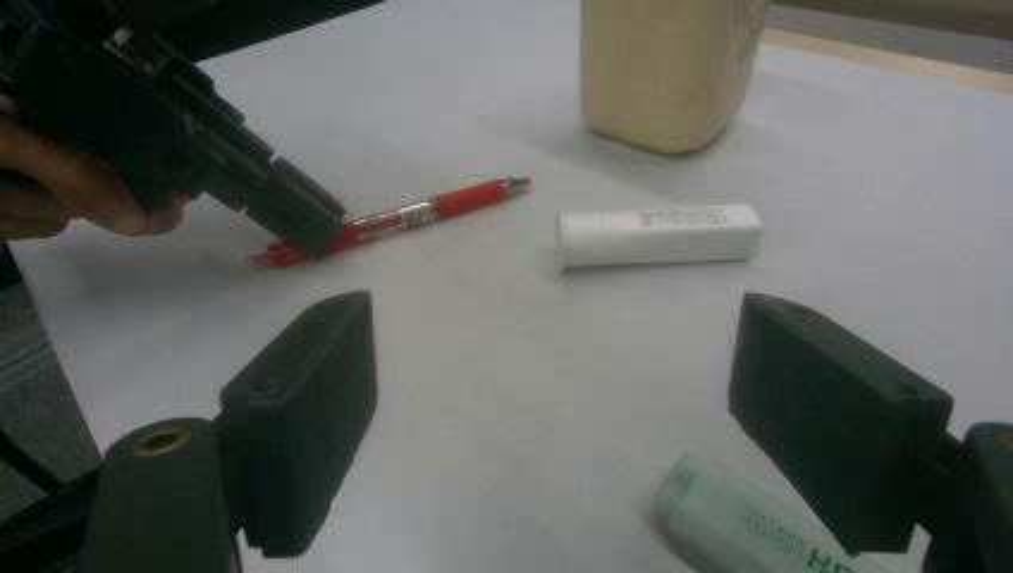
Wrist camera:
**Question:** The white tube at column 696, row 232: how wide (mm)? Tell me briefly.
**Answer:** Looks like 24 millimeters.

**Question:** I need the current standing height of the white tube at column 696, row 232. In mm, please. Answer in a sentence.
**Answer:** I'd say 24 millimeters.

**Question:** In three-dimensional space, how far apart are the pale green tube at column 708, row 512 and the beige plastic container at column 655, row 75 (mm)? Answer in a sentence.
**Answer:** The distance is about 218 millimeters.

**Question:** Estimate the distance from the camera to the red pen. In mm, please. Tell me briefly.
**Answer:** 272 millimeters from the camera.

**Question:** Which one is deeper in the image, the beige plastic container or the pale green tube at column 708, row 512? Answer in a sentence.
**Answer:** The beige plastic container is the more distant one.

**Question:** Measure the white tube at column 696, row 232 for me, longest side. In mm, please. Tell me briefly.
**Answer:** Approximately 89 millimeters.

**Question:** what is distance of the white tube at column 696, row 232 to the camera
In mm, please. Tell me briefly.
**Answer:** 227 millimeters.

